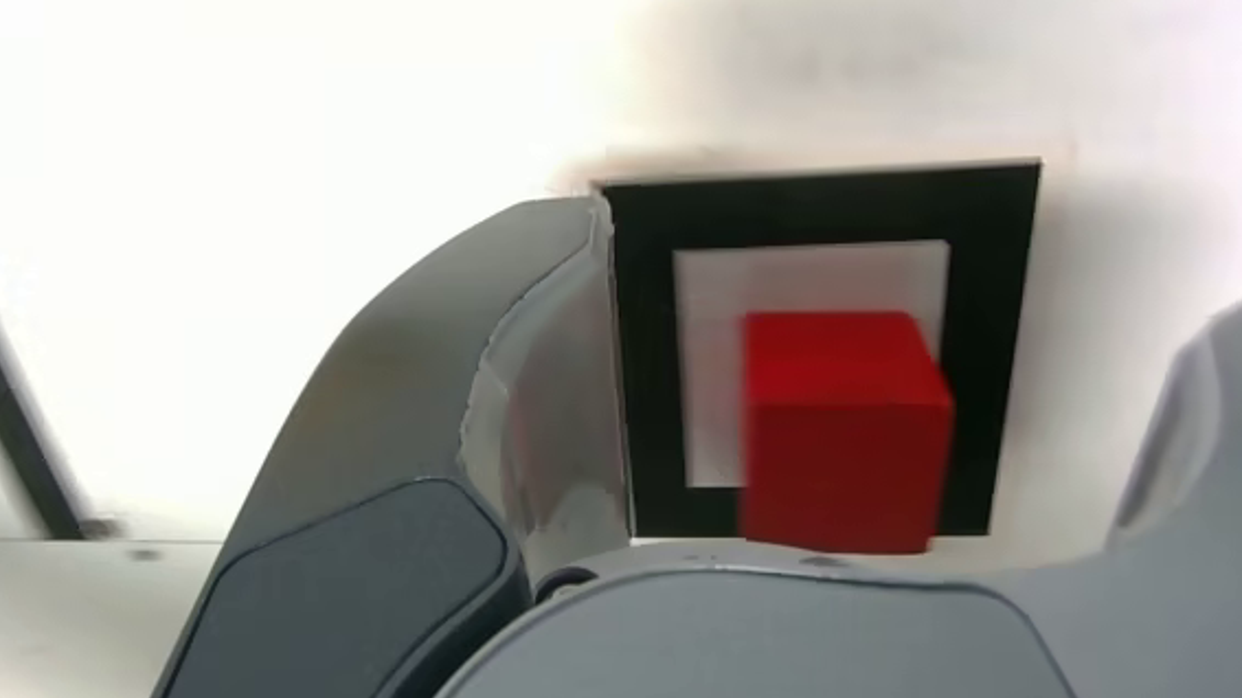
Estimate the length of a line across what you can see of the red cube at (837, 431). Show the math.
Real span: about 4.2 cm
Edges: (742, 431), (951, 431)
Span in pixels = 951 - 742 = 209 px
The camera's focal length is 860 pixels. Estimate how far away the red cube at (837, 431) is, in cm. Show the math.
Depth = focal length * real span / span in pixels = 860 * 4.2 / 209 = 17.3 cm
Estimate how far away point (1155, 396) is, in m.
0.207
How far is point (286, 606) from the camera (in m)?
0.066
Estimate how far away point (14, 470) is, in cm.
25.9
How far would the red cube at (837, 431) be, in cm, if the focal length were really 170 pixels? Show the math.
Depth = focal length * real span / span in pixels = 170 * 4.2 / 209 = 3.4 cm
